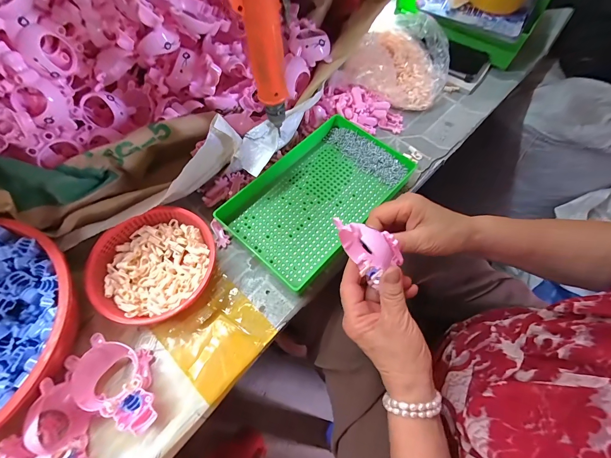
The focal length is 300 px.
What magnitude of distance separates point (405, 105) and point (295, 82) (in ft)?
0.614

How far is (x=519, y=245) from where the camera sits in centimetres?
34.0

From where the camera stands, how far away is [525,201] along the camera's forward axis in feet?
2.500

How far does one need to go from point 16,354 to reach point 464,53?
0.751 metres

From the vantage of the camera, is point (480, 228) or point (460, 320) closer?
point (480, 228)

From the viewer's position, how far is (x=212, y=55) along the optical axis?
16.70 inches

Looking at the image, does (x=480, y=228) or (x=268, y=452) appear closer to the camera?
(x=480, y=228)

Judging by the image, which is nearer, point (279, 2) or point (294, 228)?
point (279, 2)

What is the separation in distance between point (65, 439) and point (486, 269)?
55.4 cm

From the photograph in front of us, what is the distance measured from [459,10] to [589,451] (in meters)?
0.595

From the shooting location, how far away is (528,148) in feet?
2.133

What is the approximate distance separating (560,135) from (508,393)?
22.81 inches

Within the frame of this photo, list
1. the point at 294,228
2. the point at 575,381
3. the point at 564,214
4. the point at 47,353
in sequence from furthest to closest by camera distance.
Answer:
the point at 564,214, the point at 294,228, the point at 47,353, the point at 575,381

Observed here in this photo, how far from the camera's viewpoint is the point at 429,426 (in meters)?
0.267

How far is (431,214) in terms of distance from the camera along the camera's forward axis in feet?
1.054

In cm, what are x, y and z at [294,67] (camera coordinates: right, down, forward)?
(-1.6, -22.8, 43.2)

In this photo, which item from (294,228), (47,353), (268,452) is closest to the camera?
(47,353)

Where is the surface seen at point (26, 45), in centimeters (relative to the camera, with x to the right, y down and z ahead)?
(-31.6, -20.9, 34.5)

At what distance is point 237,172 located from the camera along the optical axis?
42.4cm

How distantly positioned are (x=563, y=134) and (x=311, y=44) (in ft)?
1.745

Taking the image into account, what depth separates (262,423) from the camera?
0.851 m

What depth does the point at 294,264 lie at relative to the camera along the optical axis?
381 millimetres

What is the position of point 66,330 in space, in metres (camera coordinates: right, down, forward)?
(-0.237, 0.101, 0.302)
